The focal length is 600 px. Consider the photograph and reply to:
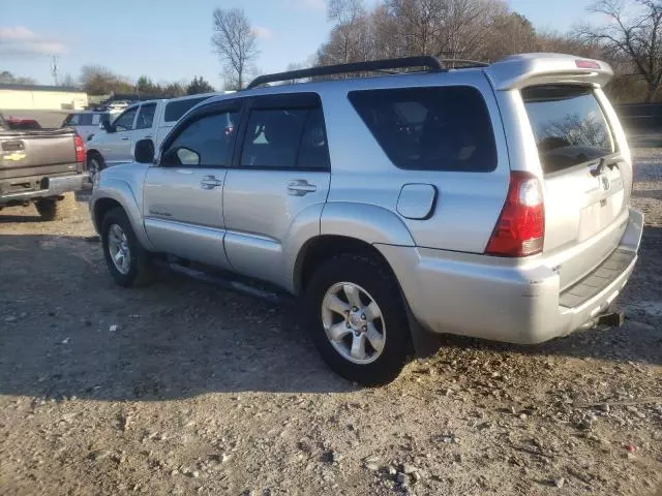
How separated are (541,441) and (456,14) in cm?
3051

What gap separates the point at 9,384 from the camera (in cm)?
395

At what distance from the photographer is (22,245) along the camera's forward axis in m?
7.98

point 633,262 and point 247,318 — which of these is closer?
point 633,262

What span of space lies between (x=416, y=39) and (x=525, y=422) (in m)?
28.2

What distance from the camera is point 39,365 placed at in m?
4.23

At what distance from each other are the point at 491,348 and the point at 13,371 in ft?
10.9

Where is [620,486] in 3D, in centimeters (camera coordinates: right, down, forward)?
(132, 109, 274)

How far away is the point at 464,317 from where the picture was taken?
314 centimetres

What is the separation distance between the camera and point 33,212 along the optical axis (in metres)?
10.7

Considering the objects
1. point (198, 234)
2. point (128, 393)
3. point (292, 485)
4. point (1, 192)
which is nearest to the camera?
point (292, 485)

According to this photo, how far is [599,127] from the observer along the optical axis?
13.1 ft

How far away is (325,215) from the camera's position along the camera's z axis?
3.62m

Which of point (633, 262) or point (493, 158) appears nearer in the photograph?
point (493, 158)

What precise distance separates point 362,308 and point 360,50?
31853 millimetres

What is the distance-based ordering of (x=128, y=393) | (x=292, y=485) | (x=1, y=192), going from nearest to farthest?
(x=292, y=485), (x=128, y=393), (x=1, y=192)

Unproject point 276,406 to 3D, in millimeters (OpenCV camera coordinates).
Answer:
(-325, 951, 3586)

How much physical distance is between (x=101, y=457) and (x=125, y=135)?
11.3 metres

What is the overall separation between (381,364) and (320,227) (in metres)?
0.90

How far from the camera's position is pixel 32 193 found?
8.73 meters

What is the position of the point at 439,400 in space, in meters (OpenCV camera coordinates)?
(0.65, 0.91, 3.59)

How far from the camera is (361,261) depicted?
139 inches

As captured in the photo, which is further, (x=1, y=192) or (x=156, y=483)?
(x=1, y=192)
